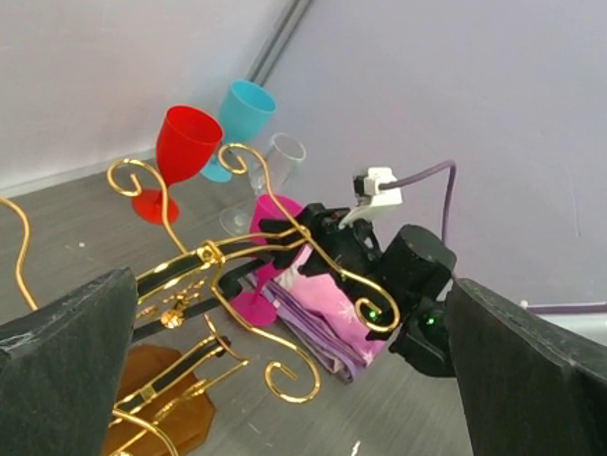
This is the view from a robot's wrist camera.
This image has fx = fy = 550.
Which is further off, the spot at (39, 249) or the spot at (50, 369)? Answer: The spot at (39, 249).
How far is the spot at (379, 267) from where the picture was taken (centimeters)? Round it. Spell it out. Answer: Fifty-eight centimetres.
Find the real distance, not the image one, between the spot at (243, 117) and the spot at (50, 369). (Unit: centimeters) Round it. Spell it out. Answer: Eighty-one centimetres.
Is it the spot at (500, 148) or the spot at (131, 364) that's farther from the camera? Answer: The spot at (500, 148).
